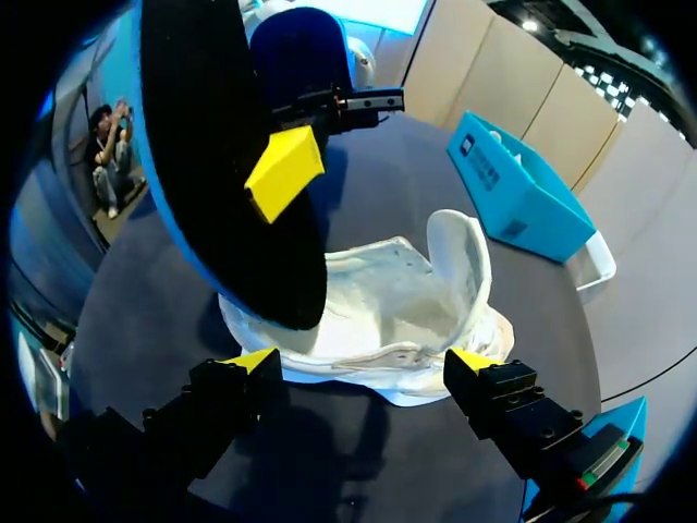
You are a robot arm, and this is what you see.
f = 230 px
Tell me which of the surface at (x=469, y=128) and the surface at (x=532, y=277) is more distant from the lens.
the surface at (x=469, y=128)
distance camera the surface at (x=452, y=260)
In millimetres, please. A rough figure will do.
about 131 millimeters
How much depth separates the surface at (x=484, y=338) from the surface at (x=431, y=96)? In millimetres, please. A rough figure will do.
about 1347 millimeters
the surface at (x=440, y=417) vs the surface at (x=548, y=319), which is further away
the surface at (x=548, y=319)
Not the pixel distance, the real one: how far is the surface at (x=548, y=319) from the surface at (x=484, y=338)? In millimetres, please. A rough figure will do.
about 293 millimeters
